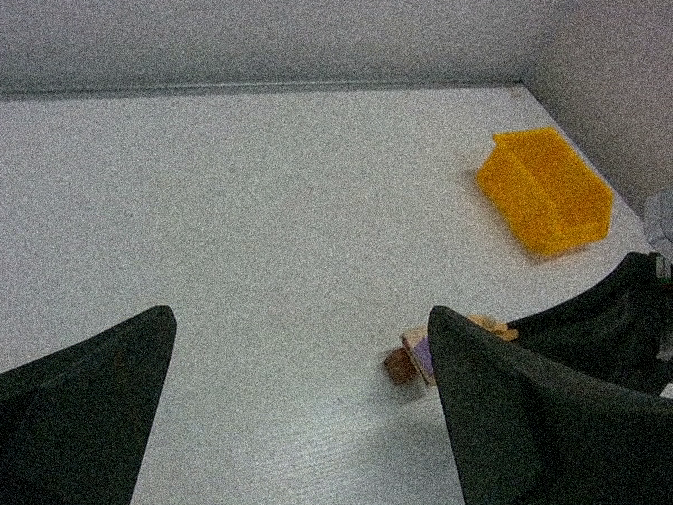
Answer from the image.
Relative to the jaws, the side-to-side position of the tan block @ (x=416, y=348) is 10.2 centimetres right.
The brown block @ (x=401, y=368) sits 31.5 centimetres from the gripper's fingertips.
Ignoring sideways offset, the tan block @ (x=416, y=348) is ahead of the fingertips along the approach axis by 12.3 centimetres.
